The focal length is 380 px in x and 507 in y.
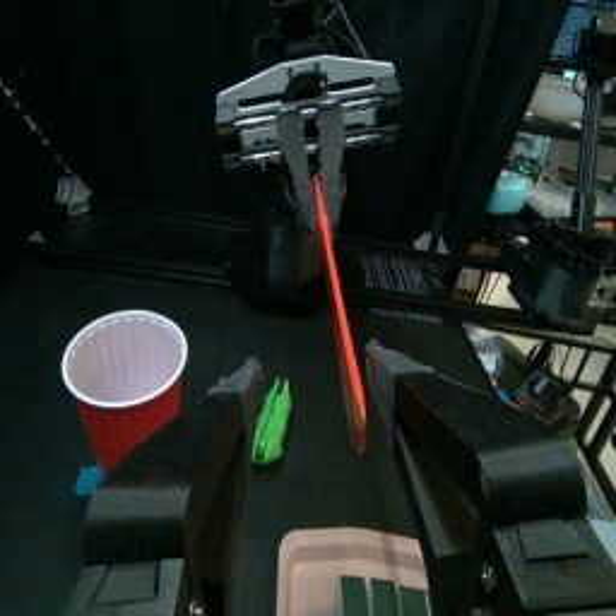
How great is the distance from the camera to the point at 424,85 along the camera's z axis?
793mm

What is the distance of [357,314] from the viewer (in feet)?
2.167

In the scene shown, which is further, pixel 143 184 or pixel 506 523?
pixel 143 184

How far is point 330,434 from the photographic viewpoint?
46.4 cm

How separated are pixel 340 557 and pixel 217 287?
0.409 m

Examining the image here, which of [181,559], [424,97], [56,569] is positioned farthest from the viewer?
[424,97]

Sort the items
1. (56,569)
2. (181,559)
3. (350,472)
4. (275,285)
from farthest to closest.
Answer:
(275,285)
(350,472)
(56,569)
(181,559)

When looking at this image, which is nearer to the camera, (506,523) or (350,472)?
(506,523)

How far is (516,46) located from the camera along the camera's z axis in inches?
29.49

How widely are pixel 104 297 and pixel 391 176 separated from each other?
2.022 ft

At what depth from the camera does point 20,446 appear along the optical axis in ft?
1.287

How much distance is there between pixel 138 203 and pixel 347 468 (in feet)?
2.249

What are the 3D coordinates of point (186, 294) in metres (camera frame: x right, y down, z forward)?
(-0.205, -0.020, 0.628)

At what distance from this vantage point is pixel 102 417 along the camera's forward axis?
0.991 feet

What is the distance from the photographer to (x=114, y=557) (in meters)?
0.068

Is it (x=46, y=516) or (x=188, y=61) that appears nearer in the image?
(x=46, y=516)

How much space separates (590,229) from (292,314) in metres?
0.544

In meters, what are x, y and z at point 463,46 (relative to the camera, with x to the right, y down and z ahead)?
(0.316, -0.406, 0.768)

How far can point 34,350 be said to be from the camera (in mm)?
490

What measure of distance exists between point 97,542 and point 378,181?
0.863m

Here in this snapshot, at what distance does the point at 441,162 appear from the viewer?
2.815 feet

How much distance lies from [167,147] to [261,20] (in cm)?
28.9

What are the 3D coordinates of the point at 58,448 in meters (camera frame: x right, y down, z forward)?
(-0.266, 0.110, 0.396)
